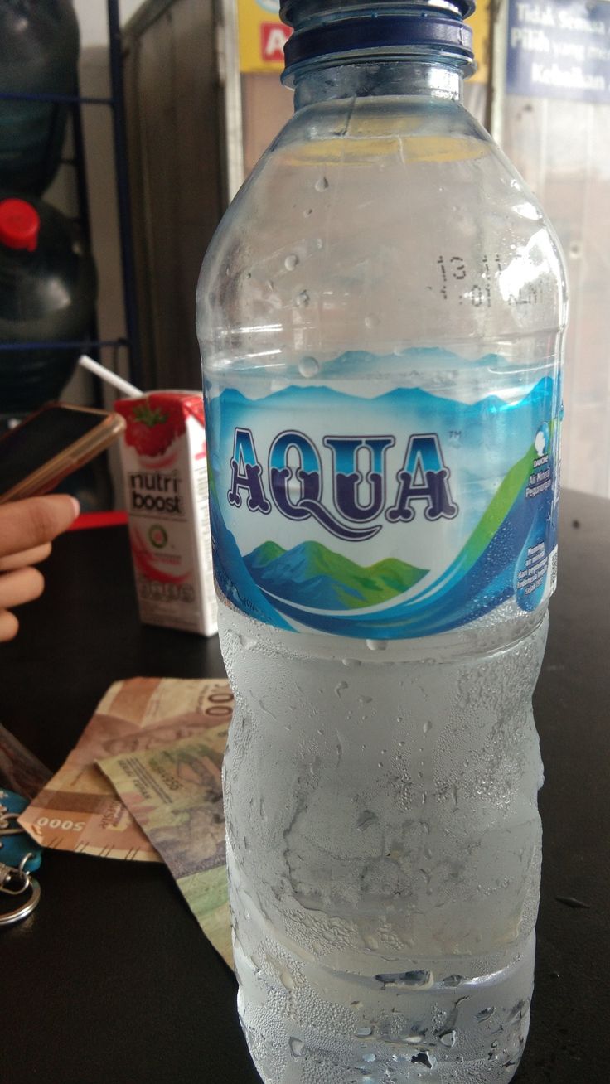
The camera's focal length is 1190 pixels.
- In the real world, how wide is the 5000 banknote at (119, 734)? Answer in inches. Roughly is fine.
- Around 2 inches across.
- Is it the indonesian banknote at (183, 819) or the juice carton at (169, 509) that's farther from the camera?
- The juice carton.
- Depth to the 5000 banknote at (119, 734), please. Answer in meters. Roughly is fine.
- 0.49 meters.
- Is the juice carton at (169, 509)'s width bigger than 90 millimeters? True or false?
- false
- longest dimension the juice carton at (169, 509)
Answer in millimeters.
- It's 120 millimeters long.
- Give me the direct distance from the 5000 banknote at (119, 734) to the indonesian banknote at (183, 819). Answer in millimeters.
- About 77 millimeters apart.
